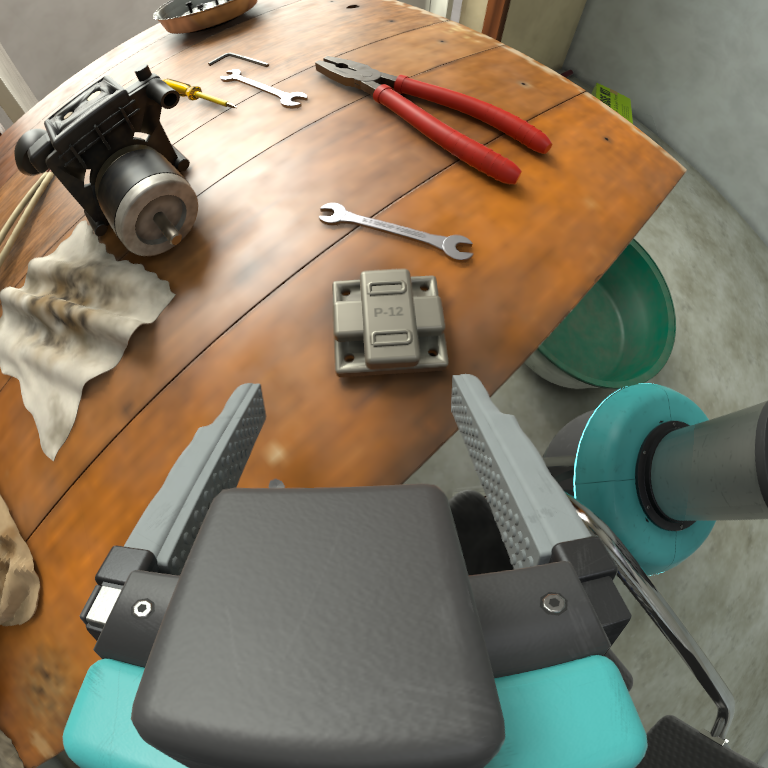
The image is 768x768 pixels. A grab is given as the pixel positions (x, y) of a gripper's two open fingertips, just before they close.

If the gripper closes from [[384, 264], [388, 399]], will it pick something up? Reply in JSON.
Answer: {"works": true}

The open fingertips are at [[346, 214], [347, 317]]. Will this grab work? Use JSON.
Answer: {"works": false, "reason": "finger_hits_object"}

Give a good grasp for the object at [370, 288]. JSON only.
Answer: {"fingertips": [[313, 330], [461, 324]]}

